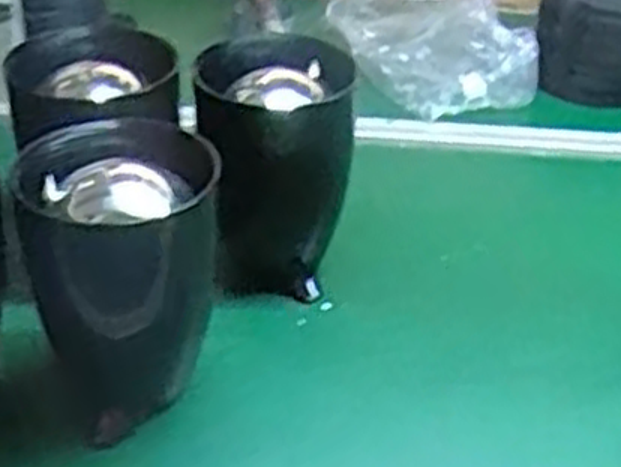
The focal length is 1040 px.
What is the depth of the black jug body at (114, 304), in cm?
73.0
